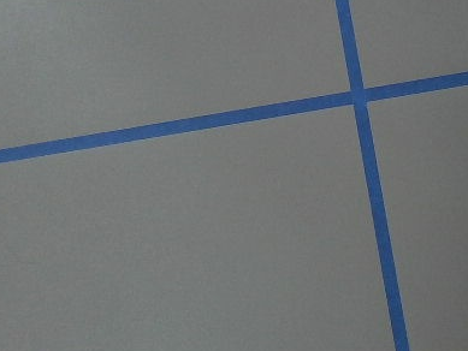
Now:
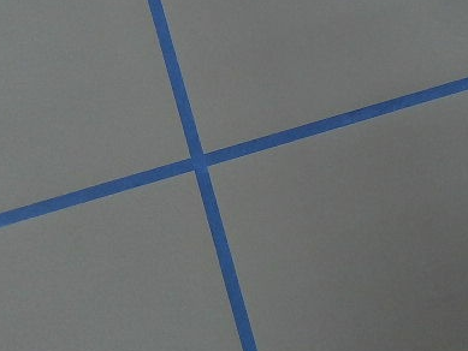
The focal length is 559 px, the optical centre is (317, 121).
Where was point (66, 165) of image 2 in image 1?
[228, 83]
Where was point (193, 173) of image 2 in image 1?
[351, 106]
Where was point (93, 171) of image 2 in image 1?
[253, 92]
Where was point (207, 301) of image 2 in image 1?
[354, 235]
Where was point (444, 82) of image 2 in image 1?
out of view
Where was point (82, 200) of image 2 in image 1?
[241, 119]
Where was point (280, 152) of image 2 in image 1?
[443, 96]
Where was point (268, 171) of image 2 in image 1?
[428, 114]
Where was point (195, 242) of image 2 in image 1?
[347, 176]
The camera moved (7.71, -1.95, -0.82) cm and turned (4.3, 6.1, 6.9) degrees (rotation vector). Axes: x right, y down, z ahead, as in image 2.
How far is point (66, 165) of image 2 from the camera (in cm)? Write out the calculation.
In image 1: (228, 83)
Lens distortion: small
Corrected for the turn = (228, 83) rotated by (-4.3, -6.1, -6.9) degrees = (164, 139)
Shift in x = 164 - 66 = 98 px
Pixels from centre = 164 - 317 = -153 px
Depth = (focal length · move right - pixels from centre · move ahead) / shift = (559 · 7.71 - (-153) · (-0.82)) / 98 = (4309.89 - 125.46) / 98 = 4184.43 / 98 = 42.7 cm
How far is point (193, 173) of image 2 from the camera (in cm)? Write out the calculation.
In image 1: (351, 106)
Lens distortion: small
Corrected for the turn = (351, 106) rotated by (-4.3, -6.1, -6.9) degrees = (292, 148)
Shift in x = 292 - 193 = 99 px
Pixels from centre = 292 - 317 = -25 px
Depth = (focal length · move right - pixels from centre · move ahead) / shift = (559 · 7.71 - (-25) · (-0.82)) / 99 = (4309.89 - 20.5) / 99 = 4289.39 / 99 = 43.3 cm
